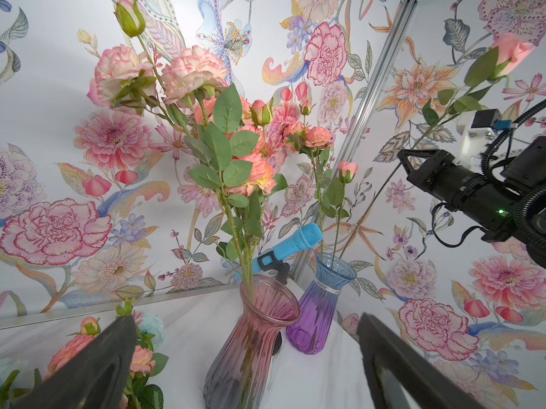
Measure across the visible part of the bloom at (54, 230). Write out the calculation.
Real size ≈ 11.9 cm
Edges: (50, 203), (60, 264)
Size in the image = √((60 - 50)² + (264 - 203)²) = 62 px
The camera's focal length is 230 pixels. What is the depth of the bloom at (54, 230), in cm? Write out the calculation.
Depth = focal length × real size / size in the image = 230 × 11.9 / 62 = 44.1 cm
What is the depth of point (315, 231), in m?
0.486
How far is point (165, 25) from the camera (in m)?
0.399
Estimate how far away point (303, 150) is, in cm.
62.1
